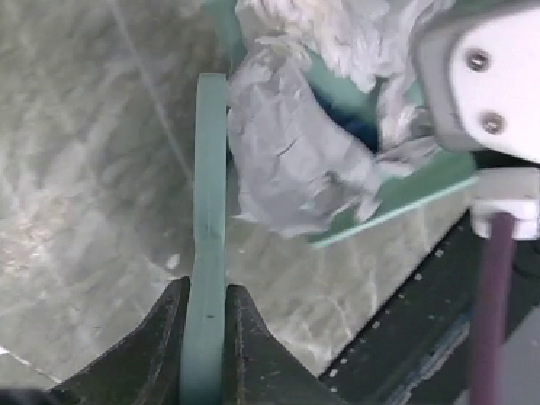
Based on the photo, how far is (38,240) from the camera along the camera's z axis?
25.4 cm

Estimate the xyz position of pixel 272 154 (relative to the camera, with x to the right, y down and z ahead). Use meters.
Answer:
(0.001, -0.022, 0.261)

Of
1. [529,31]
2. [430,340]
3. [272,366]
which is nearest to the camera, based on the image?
[272,366]

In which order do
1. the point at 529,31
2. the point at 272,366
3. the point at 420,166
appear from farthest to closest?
the point at 420,166, the point at 529,31, the point at 272,366

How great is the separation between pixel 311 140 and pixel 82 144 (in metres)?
0.105

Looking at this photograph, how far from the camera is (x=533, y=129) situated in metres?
0.169

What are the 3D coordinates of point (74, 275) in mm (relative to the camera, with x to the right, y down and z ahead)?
(-94, 35, 267)

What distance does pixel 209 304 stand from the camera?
0.113 m

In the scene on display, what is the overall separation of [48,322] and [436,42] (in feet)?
0.692

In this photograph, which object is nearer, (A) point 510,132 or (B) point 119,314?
(A) point 510,132

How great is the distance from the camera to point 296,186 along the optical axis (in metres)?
0.268

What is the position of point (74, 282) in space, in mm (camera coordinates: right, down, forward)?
(-94, 39, 268)

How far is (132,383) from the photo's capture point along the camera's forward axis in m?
0.077

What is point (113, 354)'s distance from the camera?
90 mm

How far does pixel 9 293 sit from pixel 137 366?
19.8cm

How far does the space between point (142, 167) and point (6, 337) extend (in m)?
0.104

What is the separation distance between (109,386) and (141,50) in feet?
0.666

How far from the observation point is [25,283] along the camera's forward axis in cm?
25.7

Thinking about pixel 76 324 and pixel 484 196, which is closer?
pixel 484 196

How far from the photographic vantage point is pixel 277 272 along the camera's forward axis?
0.321m

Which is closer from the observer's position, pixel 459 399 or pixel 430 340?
pixel 430 340

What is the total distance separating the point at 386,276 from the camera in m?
0.362

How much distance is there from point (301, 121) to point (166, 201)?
2.99 inches
